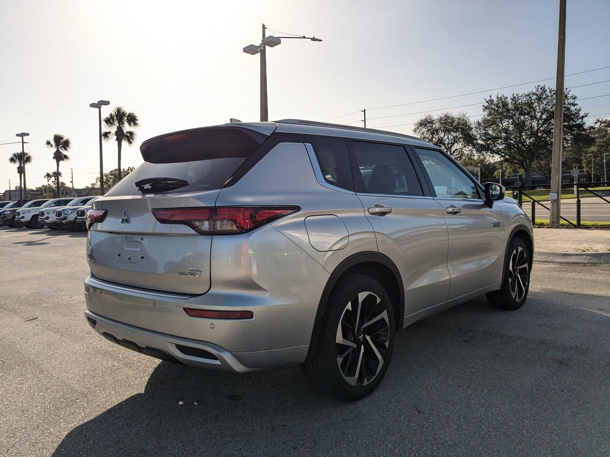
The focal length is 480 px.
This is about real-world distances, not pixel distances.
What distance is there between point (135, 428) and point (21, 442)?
61 cm

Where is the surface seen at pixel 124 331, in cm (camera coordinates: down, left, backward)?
(63, 110, -295)

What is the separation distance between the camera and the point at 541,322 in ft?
16.0

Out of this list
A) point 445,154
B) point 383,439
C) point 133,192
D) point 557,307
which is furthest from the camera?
point 557,307

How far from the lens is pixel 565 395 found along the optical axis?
320 cm

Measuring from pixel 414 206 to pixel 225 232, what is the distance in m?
1.71

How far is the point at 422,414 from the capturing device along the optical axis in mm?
2980

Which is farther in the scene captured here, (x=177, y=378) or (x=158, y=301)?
(x=177, y=378)

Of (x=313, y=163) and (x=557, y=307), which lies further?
(x=557, y=307)

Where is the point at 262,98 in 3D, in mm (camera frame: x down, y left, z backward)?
(-3632, 1189, -13539)

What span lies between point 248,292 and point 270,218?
43cm

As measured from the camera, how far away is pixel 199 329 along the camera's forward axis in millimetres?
2607

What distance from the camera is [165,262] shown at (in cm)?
276

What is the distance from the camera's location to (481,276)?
15.1 feet

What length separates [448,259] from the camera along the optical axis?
407cm

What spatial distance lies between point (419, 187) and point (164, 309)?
2.30 meters

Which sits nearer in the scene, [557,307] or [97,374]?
[97,374]

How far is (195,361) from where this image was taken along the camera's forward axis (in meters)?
2.67

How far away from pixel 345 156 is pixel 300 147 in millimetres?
454

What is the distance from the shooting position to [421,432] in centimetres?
277

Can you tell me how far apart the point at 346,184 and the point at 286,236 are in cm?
78

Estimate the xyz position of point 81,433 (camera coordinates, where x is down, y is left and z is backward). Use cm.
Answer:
(119, 129, -280)

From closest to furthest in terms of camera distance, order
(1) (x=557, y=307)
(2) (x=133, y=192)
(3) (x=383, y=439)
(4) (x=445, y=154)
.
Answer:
(3) (x=383, y=439) → (2) (x=133, y=192) → (4) (x=445, y=154) → (1) (x=557, y=307)
